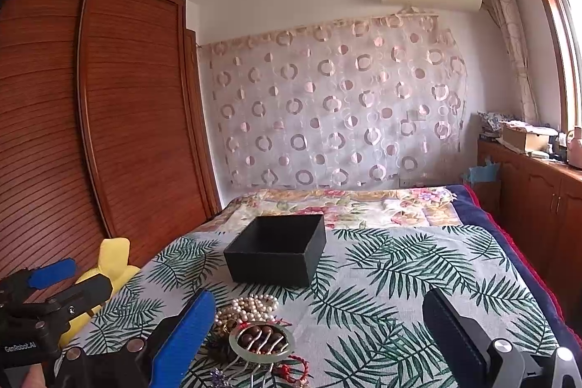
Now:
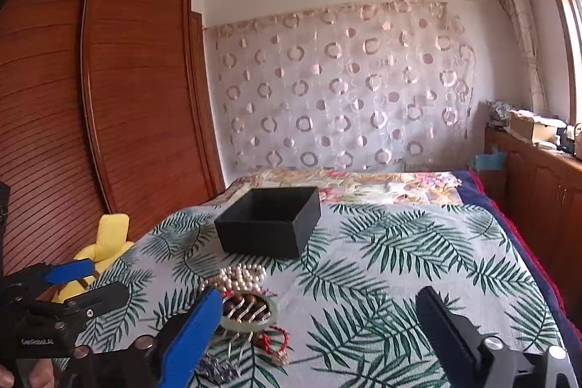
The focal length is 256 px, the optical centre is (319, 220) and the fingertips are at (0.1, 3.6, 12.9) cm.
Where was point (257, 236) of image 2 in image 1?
[267, 266]
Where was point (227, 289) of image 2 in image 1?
[243, 320]
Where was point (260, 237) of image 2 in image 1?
[269, 267]
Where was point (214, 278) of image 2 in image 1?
[227, 309]
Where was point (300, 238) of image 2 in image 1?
[310, 267]
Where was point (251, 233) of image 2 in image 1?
[261, 263]
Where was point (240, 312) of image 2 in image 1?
[259, 343]
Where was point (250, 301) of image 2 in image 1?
[267, 332]
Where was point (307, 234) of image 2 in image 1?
[315, 262]
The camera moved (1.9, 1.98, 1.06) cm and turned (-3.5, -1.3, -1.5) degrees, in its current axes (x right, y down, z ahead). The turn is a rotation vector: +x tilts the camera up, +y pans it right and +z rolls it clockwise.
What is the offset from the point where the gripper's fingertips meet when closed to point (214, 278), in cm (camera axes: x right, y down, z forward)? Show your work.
In image 1: (227, 309)
Lens distortion: significant, but it mostly cancels in the depth
Corrected for the turn = (227, 309) rotated by (3.5, 1.3, 1.5) degrees = (233, 289)
Parallax in x = 233 - 214 = 19 px
Pixels from centre = 233 - 319 = -86 px
Depth = (focal length * move right - pixels from centre * move ahead) / parallax = (256 * 1.9 - (-86) * 1.06) / 19 = (486.4 - (-91.16)) / 19 = 577.56 / 19 = 30.4 cm
Right of the camera: about -13.5 cm
Down from the camera: about 7.5 cm
From the fingertips = (right, down, depth) - fingertips = (-13.5, 7.5, 30.4) - (0.1, 3.6, 12.9) = (-13.6, 3.9, 17.5) cm
Between the fingers? no
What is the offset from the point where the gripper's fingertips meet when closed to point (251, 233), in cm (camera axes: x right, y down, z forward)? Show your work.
In image 1: (261, 263)
Lens distortion: small
Corrected for the turn = (261, 263) rotated by (3.5, 1.3, 1.5) degrees = (267, 245)
Parallax in x = 267 - 251 = 16 px
Pixels from centre = 267 - 319 = -52 px
Depth = (focal length * move right - pixels from centre * move ahead) / parallax = (256 * 1.9 - (-52) * 1.06) / 16 = (486.4 - (-55.12)) / 16 = 541.52 / 16 = 33.8 cm
Right of the camera: about -9.2 cm
Down from the camera: about 1.7 cm
From the fingertips = (right, down, depth) - fingertips = (-9.2, 1.7, 33.8) - (0.1, 3.6, 12.9) = (-9.3, -1.9, 20.9) cm
Between the fingers? no
